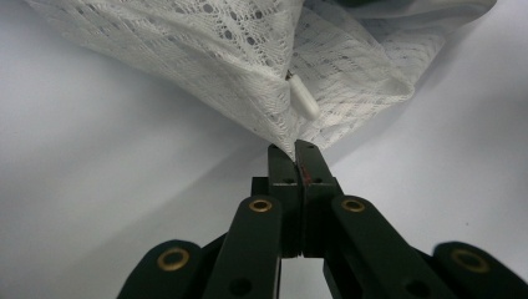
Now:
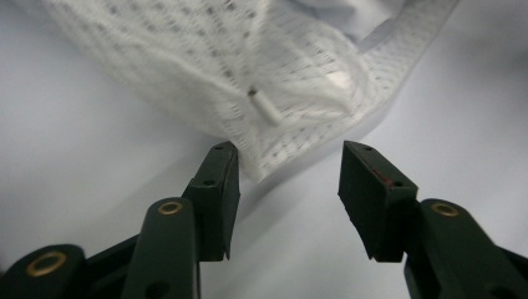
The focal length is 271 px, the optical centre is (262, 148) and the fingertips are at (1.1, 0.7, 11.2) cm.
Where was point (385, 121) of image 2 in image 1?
[397, 122]
